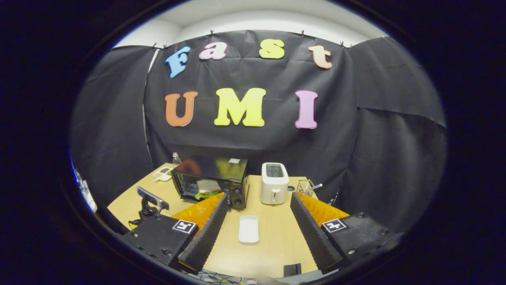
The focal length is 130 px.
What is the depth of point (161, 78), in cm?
75.3
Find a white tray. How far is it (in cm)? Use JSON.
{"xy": [248, 229], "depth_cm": 39.0}
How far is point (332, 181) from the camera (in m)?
0.889
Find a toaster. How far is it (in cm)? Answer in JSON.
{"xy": [274, 183], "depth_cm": 52.3}
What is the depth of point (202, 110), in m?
0.839
